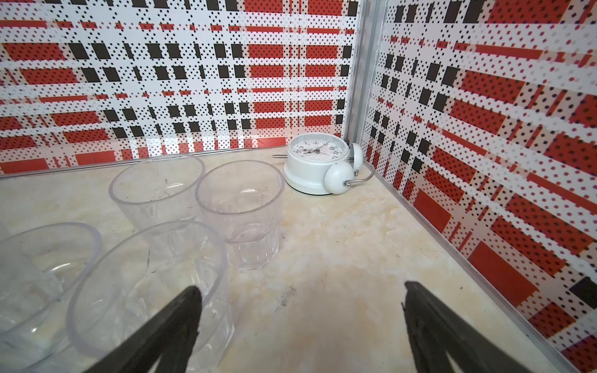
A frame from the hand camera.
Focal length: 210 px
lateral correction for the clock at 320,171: right
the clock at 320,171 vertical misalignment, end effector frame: 3.8 cm down
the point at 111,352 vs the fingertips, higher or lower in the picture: lower
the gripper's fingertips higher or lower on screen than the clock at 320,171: lower
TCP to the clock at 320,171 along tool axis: 22.9 cm
